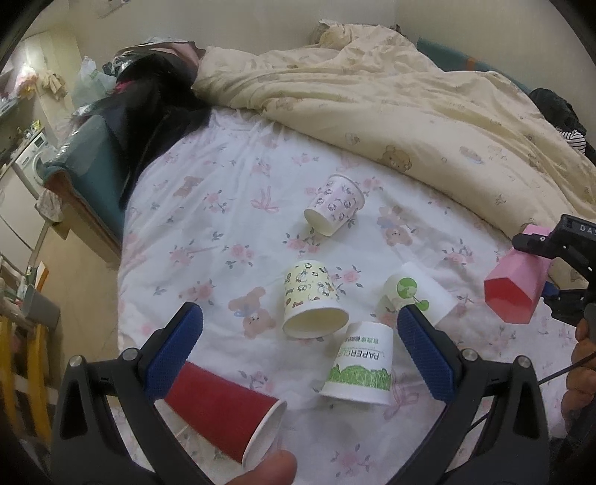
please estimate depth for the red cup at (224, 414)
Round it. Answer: Looks like 14 cm.
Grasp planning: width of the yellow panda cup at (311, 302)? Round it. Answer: Something like 6 cm.
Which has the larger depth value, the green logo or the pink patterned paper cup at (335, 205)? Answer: The pink patterned paper cup is further.
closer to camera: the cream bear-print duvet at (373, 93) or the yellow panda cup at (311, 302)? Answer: I'd say the yellow panda cup.
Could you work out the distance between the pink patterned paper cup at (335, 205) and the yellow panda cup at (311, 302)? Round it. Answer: Estimated: 14 cm.
